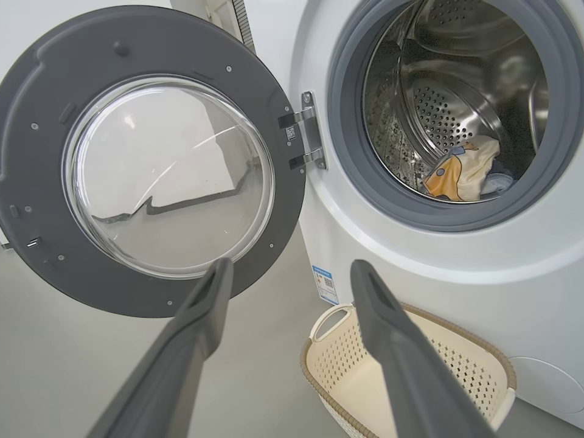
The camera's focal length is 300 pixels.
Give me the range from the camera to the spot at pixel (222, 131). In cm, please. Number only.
40.1
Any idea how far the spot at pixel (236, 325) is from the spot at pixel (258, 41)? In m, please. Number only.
0.643
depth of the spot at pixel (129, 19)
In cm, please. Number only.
33.7
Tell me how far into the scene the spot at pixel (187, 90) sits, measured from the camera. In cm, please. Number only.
37.3
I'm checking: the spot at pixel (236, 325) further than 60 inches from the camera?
No
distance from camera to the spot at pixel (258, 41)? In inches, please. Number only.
18.6
